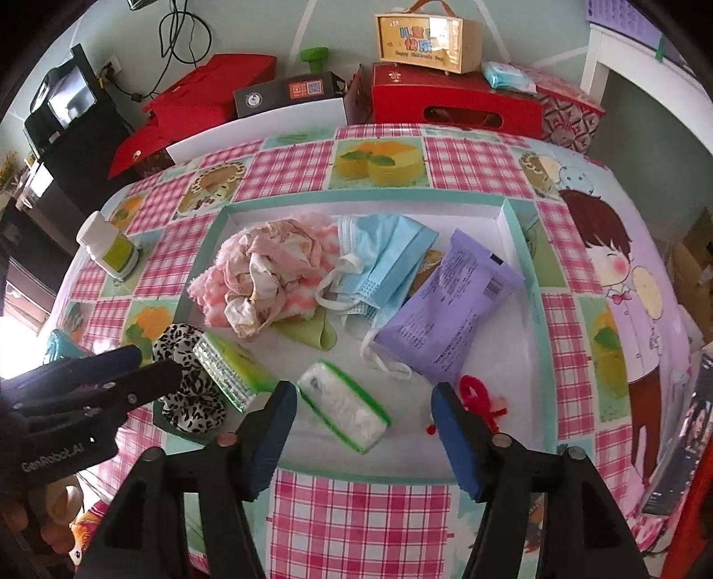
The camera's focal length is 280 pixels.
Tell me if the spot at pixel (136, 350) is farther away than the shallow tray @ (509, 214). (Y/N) N
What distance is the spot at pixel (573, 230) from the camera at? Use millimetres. 222 mm
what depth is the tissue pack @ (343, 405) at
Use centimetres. 11.7 cm
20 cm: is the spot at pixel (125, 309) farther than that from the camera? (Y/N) Y
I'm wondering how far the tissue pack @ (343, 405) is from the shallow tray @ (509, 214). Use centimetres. 20.9 cm
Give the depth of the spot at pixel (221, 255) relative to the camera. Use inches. 8.1 in
